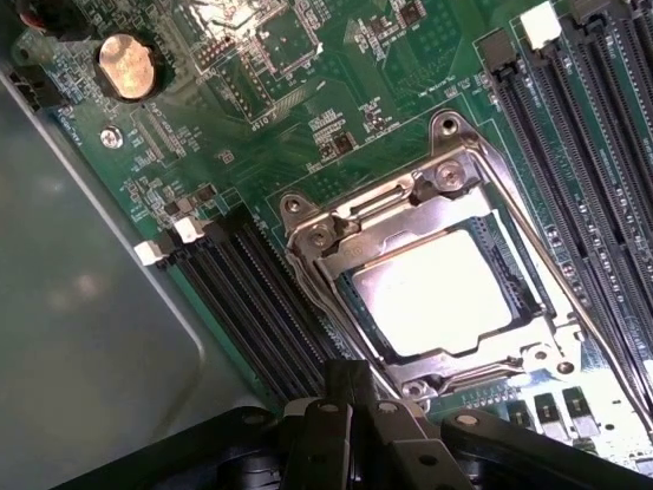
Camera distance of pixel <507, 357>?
6 in
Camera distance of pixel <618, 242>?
5 in
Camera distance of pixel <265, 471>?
4 in
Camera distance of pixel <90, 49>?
6 in
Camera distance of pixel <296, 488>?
3 in
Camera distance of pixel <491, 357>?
6 in
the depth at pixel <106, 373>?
6 in
